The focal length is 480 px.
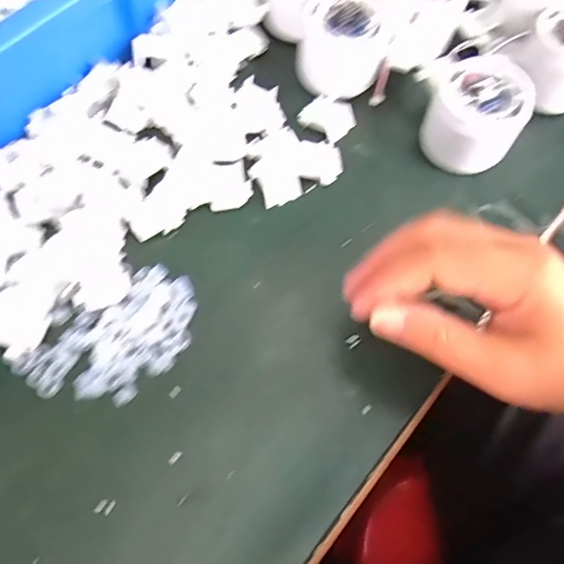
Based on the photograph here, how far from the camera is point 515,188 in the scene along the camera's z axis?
31.9cm

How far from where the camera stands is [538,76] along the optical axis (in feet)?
1.07

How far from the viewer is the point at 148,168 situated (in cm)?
32.4

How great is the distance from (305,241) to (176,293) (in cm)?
9.2

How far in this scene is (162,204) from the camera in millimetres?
315

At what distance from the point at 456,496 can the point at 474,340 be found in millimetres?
360

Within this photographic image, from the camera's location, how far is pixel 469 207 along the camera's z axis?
1.041 ft

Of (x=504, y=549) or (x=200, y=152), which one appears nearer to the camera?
(x=200, y=152)

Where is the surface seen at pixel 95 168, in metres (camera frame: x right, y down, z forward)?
(-0.124, -0.076, 0.324)

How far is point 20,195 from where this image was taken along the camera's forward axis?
1.016 feet

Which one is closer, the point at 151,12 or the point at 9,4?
the point at 9,4

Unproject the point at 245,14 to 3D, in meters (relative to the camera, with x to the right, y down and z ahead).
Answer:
(-0.027, -0.200, 0.354)

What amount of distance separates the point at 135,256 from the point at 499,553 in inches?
17.48

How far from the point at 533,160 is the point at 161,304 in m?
0.27

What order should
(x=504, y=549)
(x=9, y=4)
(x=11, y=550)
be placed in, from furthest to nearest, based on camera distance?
(x=504, y=549), (x=9, y=4), (x=11, y=550)

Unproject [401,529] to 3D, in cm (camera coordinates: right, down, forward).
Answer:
(12.2, 25.2, 49.2)

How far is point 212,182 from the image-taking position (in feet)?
1.04

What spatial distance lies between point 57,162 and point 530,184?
317 millimetres

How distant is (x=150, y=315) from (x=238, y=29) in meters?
0.23

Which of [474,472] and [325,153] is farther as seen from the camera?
[474,472]

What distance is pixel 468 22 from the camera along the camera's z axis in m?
0.35

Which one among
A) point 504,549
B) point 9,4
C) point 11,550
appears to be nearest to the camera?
point 11,550

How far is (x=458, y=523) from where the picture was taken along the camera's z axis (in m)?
0.49
